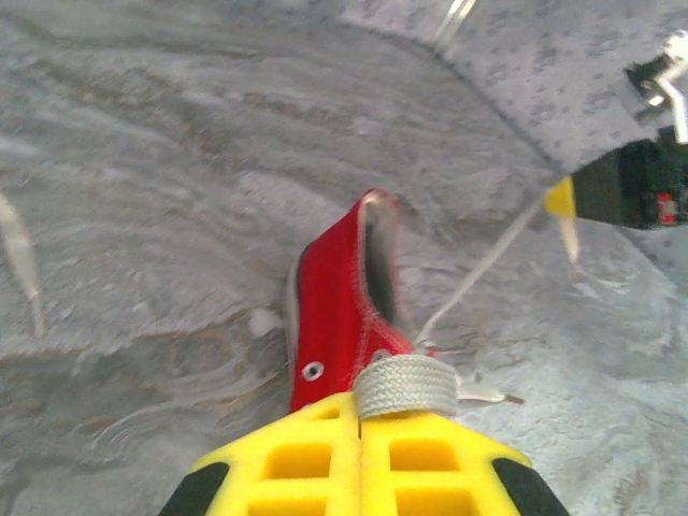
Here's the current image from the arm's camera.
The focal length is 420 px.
- How much is the distance from the surface at (450, 128) to the surface at (462, 328)?
- 13.6 inches.
- Depth to the surface at (665, 424), please.
- 14.0 inches.
- Which has the lower depth value, the surface at (450, 128) or the surface at (65, 482)?
- The surface at (65, 482).
- Which one is deeper in the image, the surface at (430, 69) or the surface at (68, 252)?
- The surface at (430, 69).
- What is the depth value of the surface at (307, 466)?
- 2.9 inches.
- How far from the surface at (307, 466) is the surface at (430, 69)?
- 29.0 inches.
